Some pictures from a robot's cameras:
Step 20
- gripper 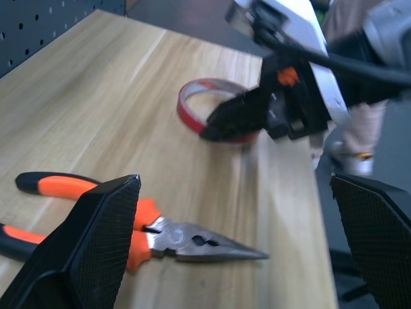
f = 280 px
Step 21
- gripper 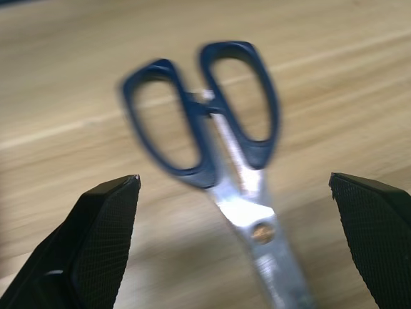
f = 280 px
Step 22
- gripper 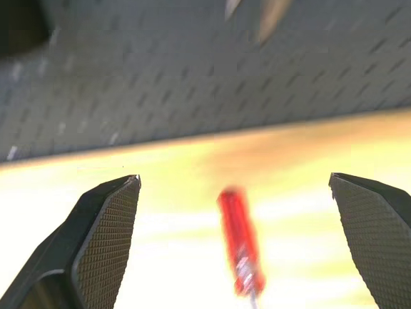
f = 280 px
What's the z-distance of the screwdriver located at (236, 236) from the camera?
Depth: 227 mm.

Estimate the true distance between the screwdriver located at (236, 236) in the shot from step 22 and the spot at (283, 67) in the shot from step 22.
153 mm

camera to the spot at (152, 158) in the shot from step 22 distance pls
Depth: 301 mm.

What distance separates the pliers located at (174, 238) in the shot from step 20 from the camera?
I'd estimate 169 mm.

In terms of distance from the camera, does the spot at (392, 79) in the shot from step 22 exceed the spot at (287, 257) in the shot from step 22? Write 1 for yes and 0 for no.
1

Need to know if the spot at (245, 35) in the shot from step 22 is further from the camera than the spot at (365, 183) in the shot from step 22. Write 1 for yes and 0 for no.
1

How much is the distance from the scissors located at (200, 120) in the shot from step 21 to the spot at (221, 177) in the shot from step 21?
It's about 34 mm.

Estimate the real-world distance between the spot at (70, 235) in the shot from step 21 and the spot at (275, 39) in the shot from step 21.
Roughly 172 mm in a straight line.

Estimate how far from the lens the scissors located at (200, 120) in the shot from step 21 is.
Somewhere near 155 mm.

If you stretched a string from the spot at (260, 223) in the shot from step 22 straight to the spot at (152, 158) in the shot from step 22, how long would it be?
133 mm

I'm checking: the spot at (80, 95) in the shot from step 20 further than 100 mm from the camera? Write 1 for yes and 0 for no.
1

